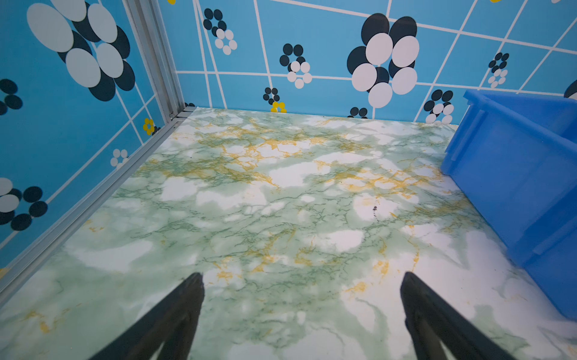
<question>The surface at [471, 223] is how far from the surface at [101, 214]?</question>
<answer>~16.6 inches</answer>
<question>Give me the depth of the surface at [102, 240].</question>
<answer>~7.7 inches</answer>
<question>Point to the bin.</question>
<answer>[514, 174]</answer>
